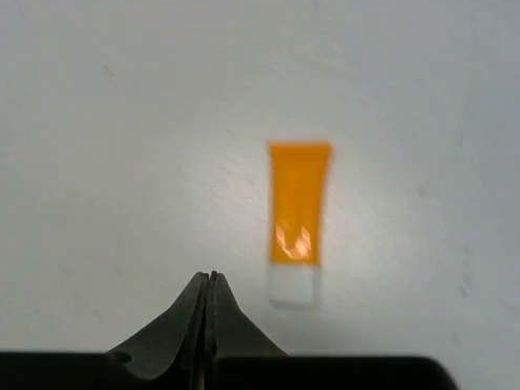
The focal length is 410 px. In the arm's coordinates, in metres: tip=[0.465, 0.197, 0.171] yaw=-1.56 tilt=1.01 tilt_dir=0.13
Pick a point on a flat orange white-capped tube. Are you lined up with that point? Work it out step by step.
Flat orange white-capped tube: pixel (297, 203)
Spot straight below the gripper: (258, 283)
Error right in the image ≈ 0.030 m
Error up in the image ≈ 0.057 m
Image right, in the arm's axes = (cos(yaw), sin(yaw)) = (cos(-1.56), sin(-1.56)) = (0.011, -1.000)
Image up, in the arm's axes = (-sin(yaw), cos(yaw)) = (1.000, 0.011)
Move = error right * image right + error up * image up = 0.030 * (0.011, -1.000) + 0.057 * (1.000, 0.011) = (0.057, -0.029) m
Target = tip + move = (0.465, 0.197) + (0.057, -0.029) = (0.522, 0.168) m
Distance to move = sqrt(0.057^2 + (-0.029)^2) = 0.064 m
Lined up (within 0.02 m)? 0.064 >= 0.02, so no
